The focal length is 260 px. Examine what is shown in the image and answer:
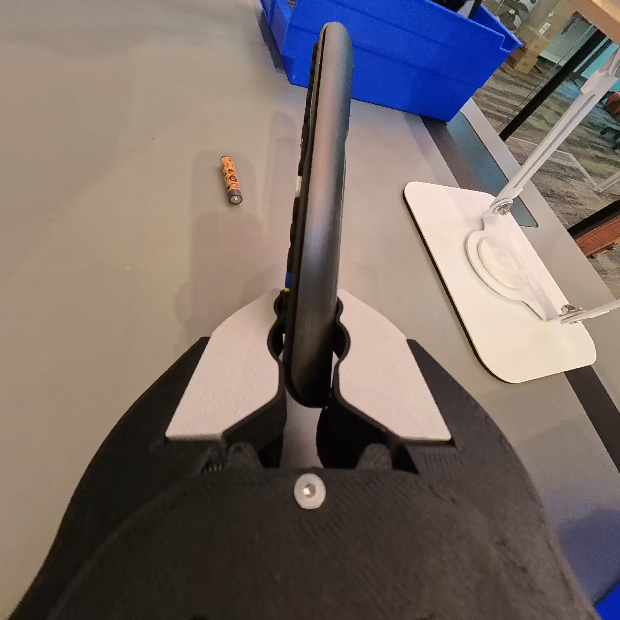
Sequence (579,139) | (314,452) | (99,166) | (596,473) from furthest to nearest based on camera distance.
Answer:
(579,139) → (596,473) → (99,166) → (314,452)

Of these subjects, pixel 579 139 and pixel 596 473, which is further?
pixel 579 139

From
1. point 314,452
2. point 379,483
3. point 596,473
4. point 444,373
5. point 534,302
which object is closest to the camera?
point 379,483

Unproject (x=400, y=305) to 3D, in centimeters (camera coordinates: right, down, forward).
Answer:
(7.5, -0.4, 21.4)

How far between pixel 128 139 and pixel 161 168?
0.035 metres

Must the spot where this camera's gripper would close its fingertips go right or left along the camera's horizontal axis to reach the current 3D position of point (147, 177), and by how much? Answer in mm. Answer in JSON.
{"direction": "left", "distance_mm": 119}

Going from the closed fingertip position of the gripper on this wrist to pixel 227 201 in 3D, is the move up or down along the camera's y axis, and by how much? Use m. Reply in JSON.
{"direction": "up", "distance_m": 0.076}

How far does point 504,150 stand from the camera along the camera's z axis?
434 millimetres

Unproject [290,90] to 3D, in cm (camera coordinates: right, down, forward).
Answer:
(-2.3, -25.6, 30.3)

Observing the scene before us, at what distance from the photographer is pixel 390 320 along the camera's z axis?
0.204 m

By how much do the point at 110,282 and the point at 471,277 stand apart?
0.291 meters

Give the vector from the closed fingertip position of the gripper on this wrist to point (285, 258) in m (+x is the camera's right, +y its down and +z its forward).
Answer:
(-0.018, -0.030, 0.054)

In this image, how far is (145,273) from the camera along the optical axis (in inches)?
6.27

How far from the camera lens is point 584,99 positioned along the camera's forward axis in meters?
0.199

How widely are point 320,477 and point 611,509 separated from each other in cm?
28.5

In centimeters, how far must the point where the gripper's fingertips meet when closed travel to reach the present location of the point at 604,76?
26.5

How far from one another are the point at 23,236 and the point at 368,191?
0.870 feet

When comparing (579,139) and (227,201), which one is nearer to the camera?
(227,201)

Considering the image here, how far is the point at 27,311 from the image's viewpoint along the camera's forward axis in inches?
5.20

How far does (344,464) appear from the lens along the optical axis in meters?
0.146

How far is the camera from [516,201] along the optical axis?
0.366 meters

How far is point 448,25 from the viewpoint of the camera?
0.284 metres

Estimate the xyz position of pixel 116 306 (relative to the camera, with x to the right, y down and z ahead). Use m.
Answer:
(-0.109, -0.002, 0.147)

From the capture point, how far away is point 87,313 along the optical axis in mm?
140

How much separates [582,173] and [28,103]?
4.508 m

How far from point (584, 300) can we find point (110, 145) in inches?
19.67

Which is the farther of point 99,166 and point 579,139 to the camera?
point 579,139
